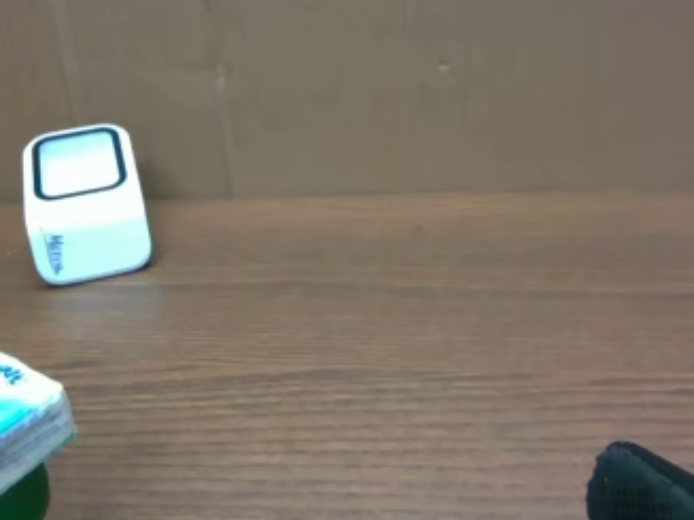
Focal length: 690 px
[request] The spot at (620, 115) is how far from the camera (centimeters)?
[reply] roughly 58.1 centimeters
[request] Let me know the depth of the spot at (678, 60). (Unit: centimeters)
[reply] roughly 55.7 centimeters
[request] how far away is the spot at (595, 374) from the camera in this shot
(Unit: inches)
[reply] roughly 15.9 inches
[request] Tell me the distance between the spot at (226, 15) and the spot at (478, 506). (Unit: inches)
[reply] roughly 17.0 inches
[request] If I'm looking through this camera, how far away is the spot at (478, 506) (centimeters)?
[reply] roughly 32.5 centimeters
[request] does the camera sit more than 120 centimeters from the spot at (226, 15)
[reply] no
